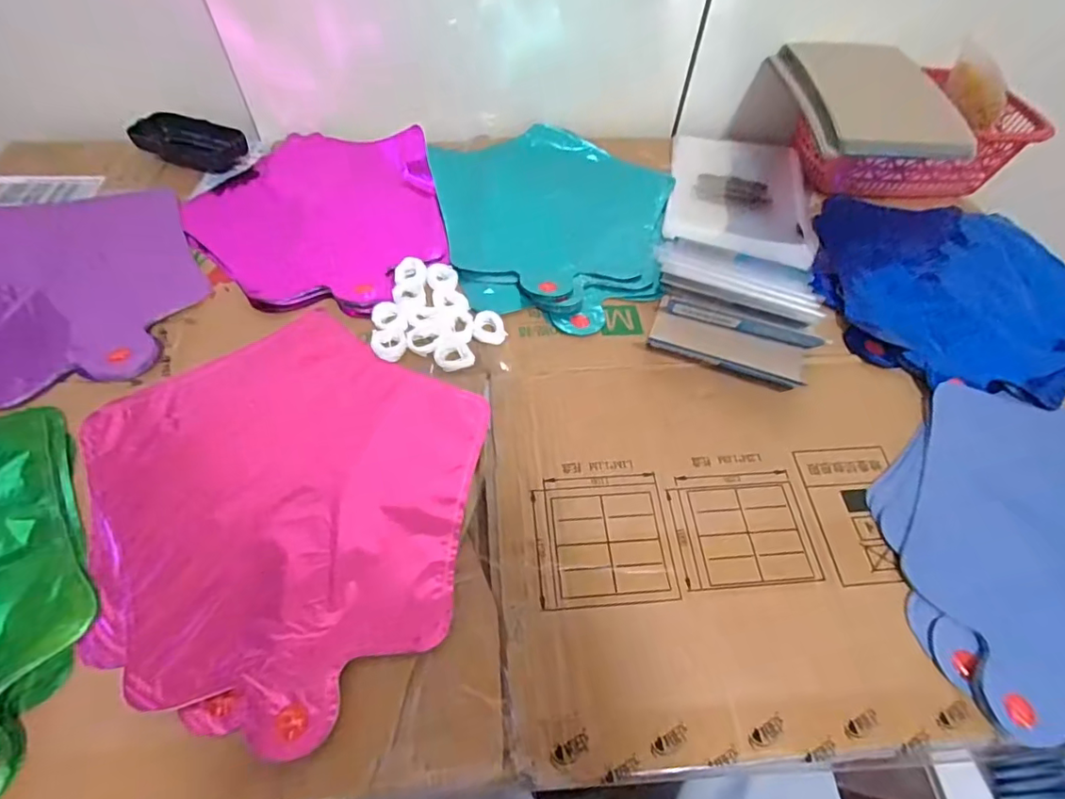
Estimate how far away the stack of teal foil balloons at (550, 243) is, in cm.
50.6
